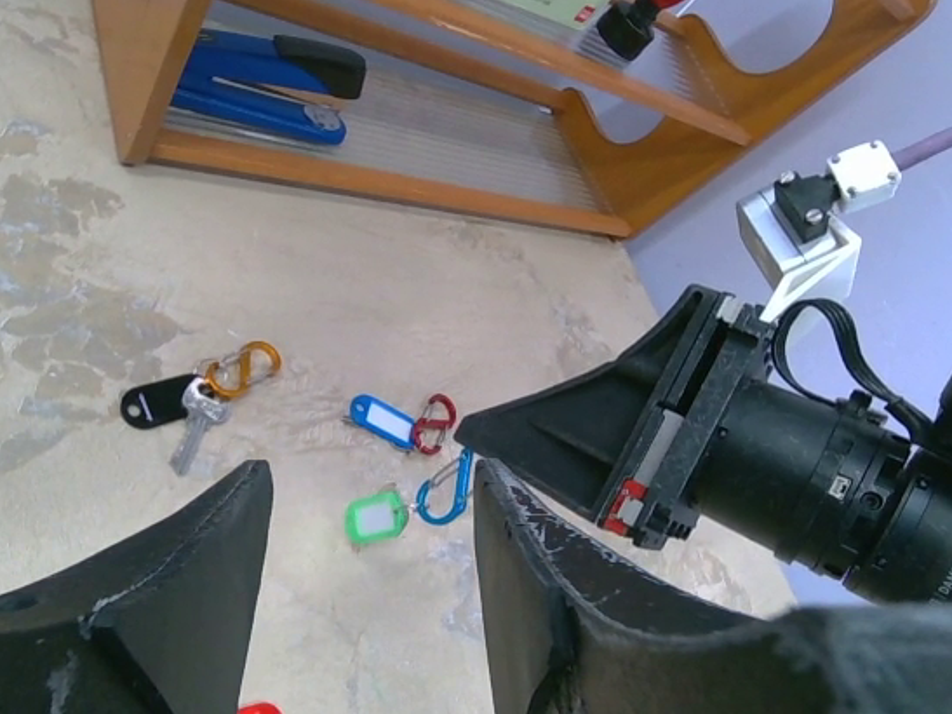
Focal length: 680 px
If the black-tagged key at column 162, row 403 were slid sideways to the nearer side edge of the photo, which edge would it reach, left or right?
Answer: Left
If a cloth were dragged sideways across the view toward the right, which would be the final one it met, the black-tagged key at column 162, row 403 or the green key at column 375, row 516?
Answer: The green key
After a quarter turn clockwise of the image, which of the green key at column 375, row 516 or the black-tagged key at column 162, row 403 lies closer to the right edge?
Answer: The black-tagged key
